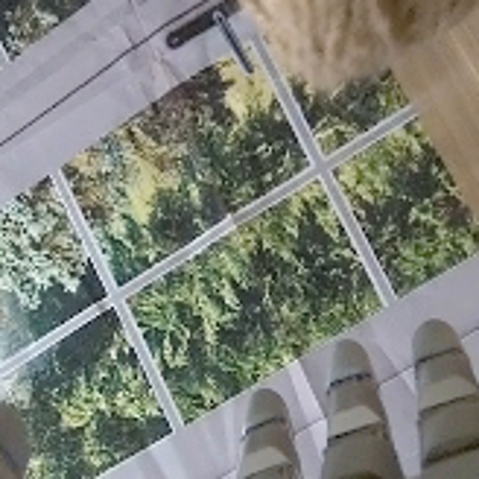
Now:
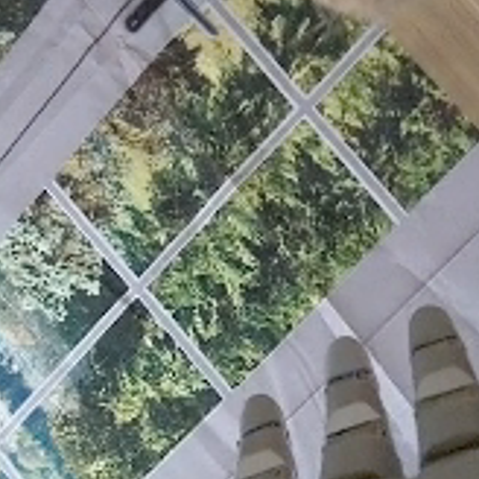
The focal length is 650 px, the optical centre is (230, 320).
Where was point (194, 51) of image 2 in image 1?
[226, 83]
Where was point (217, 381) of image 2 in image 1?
[171, 411]
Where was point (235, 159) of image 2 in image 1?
[241, 198]
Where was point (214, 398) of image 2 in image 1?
[164, 428]
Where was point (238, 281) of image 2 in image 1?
[215, 319]
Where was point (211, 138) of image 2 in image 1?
[223, 172]
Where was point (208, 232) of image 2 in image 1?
[198, 262]
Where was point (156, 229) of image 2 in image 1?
[148, 245]
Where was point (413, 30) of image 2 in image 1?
[440, 121]
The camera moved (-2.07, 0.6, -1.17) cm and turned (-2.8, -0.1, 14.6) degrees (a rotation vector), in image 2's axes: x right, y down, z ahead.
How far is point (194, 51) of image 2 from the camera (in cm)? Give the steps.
In image 1: (226, 83)
Lens distortion: small, but non-square pixels can throw off triangulation
Depth ≈ 54.4 cm
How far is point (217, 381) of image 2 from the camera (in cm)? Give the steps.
In image 1: (171, 411)
Lens distortion: small, but non-square pixels can throw off triangulation
Depth ≈ 55.9 cm
